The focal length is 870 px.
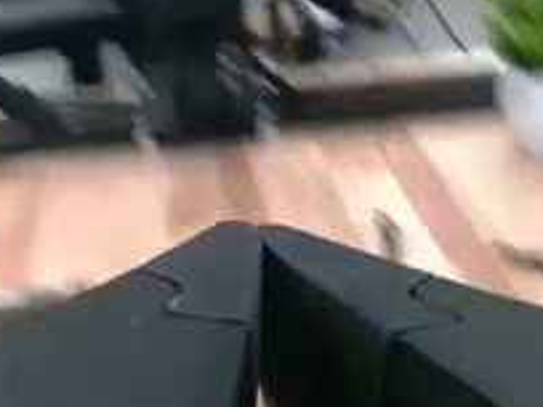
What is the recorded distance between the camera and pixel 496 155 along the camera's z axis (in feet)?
2.301

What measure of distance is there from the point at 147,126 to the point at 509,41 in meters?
0.303

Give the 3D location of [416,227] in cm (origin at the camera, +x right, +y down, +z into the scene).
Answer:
(9.5, 1.5, 59.8)

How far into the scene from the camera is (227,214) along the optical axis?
2.061 ft

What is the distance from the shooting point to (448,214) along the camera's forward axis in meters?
0.612

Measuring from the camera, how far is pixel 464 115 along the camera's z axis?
0.787 m

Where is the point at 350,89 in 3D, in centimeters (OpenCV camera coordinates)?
(7.2, -10.9, 82.4)

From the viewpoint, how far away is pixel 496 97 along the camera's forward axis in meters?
0.795

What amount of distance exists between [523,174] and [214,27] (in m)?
0.275

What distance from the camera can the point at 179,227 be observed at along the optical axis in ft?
2.015

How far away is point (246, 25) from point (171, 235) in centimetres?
22.2

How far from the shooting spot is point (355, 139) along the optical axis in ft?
2.458

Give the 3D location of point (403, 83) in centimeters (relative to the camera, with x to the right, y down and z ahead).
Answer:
(12.2, -11.4, 82.4)

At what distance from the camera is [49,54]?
1.047 metres

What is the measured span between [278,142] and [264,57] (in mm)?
92

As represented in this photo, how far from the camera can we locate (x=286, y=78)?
828 mm

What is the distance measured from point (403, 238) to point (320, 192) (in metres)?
0.093
